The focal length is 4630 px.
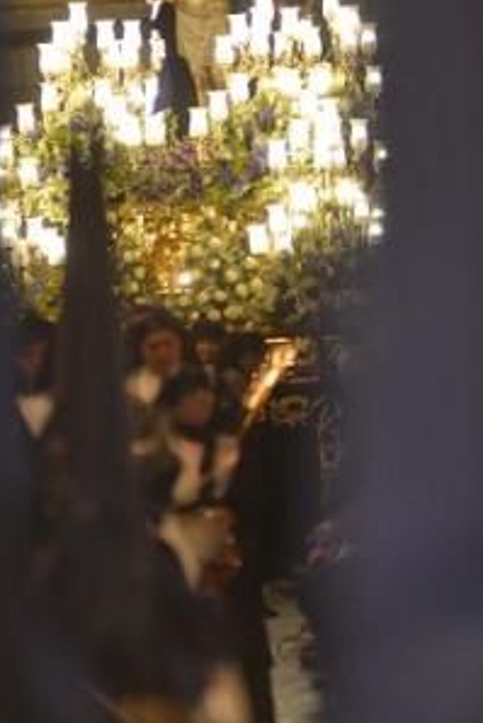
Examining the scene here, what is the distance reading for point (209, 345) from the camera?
2012cm

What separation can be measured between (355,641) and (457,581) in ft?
1.92

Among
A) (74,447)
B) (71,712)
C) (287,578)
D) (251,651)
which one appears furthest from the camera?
(287,578)

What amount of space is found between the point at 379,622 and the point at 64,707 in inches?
27.7

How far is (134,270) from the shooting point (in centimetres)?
2528

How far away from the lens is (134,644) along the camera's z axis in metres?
13.0

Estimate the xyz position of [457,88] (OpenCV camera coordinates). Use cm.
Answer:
(48, -61, 1039)

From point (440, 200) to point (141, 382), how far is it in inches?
295

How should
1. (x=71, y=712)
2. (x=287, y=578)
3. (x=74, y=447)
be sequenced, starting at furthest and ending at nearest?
(x=287, y=578), (x=74, y=447), (x=71, y=712)

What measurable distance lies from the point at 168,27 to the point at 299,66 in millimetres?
1611

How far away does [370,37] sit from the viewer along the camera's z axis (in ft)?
89.1

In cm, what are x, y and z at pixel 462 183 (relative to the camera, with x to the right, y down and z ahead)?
(49, -39, 1019)

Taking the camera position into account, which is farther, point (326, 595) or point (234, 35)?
point (234, 35)

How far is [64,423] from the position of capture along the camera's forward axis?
14.0 meters

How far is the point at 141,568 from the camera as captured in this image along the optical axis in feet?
44.7

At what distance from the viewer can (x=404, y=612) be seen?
9.81 m

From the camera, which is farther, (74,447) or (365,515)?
(74,447)

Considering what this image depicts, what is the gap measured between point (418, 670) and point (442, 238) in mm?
1025

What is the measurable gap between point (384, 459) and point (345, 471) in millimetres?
8553

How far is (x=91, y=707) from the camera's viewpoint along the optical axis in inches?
413

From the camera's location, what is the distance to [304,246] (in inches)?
989

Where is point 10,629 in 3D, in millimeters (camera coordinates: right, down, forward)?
(-485, 564, 9742)

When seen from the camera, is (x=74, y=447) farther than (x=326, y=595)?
No
